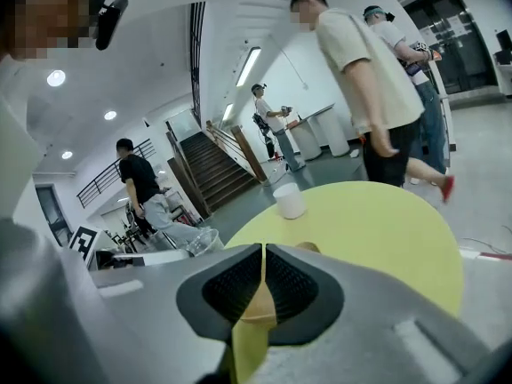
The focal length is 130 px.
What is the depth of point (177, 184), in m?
2.098
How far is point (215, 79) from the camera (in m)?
2.362
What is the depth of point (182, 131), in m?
6.150
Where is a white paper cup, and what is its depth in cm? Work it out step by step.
Position in the image: (289, 197)
Edge pixels: (277, 206), (302, 196)
Span in pixels = sqrt((302 - 277)**2 + (206 - 196)**2) = 27 px
True span ~ 8.1 cm
Distance = focal length * true span / span in pixels = 130 * 8.1 / 27 = 39.0 cm
